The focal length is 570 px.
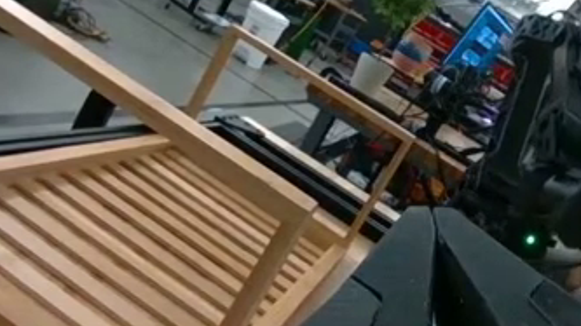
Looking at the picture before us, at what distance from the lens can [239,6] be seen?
5.83m

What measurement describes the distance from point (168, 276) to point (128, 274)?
0.114ft

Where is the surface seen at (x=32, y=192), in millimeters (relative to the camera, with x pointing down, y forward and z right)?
(23, 487, -201)

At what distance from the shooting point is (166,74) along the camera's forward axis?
4.29 meters

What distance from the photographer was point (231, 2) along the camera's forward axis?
5.85m

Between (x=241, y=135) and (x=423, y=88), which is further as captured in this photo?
(x=423, y=88)

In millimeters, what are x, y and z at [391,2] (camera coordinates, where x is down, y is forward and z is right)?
(-615, 2109, 388)

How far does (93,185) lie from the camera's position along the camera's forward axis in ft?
1.79

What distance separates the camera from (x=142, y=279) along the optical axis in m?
0.45

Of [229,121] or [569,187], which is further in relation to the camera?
[229,121]

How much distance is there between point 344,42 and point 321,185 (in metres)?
5.02

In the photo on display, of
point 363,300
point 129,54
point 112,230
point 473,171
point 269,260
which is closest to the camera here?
point 363,300

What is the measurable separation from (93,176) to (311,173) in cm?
35.2

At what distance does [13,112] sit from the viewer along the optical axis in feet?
8.70

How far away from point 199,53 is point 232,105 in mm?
1295

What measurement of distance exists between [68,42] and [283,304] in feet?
0.90

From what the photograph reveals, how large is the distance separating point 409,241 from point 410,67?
2334 mm

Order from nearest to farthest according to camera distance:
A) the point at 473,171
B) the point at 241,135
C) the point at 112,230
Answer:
the point at 112,230, the point at 473,171, the point at 241,135

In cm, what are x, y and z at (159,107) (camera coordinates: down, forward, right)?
(-2.8, 29.2, -6.3)

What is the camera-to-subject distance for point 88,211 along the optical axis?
19.83 inches

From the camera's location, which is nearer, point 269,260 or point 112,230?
point 269,260

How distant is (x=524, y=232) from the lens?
1.904 feet

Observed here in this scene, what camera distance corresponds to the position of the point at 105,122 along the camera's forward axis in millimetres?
700
